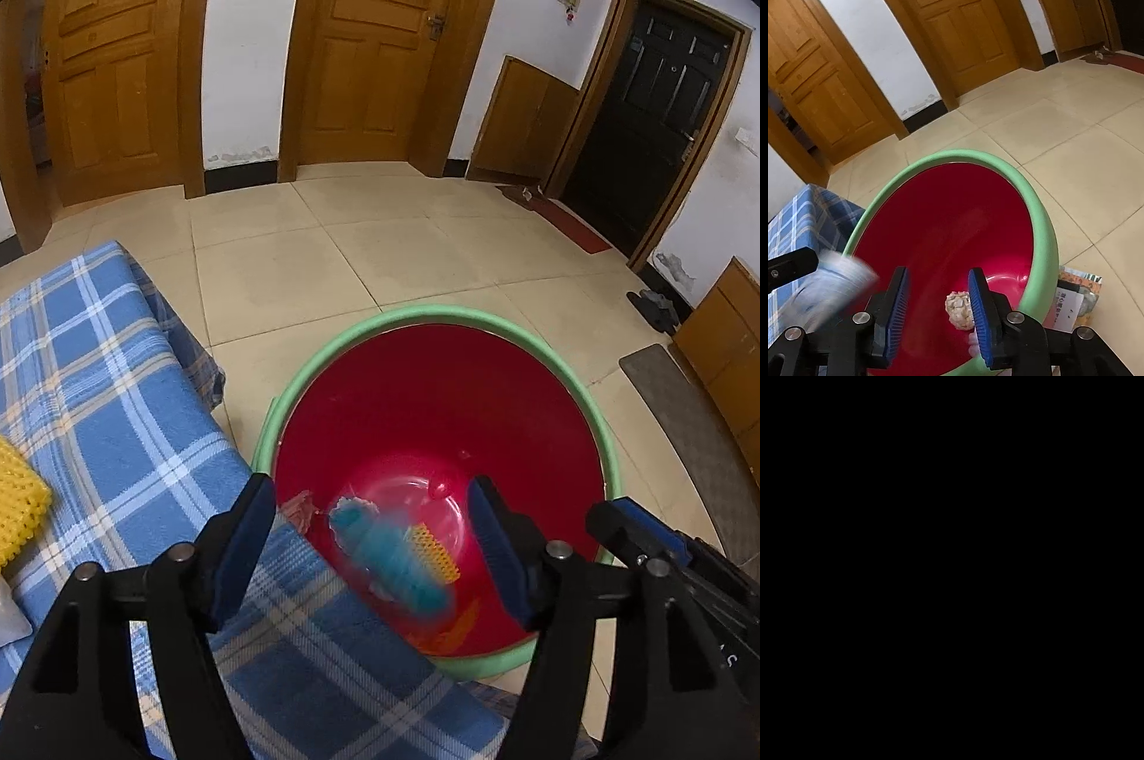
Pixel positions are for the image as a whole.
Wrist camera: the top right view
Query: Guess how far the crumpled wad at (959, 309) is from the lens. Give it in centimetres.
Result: About 35.1 centimetres
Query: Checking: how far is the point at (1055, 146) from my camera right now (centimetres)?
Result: About 103.6 centimetres
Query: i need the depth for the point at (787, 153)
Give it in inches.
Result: About 60.1 inches
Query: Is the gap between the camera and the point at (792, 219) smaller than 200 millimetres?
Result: No
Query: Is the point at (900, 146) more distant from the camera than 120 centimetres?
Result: Yes
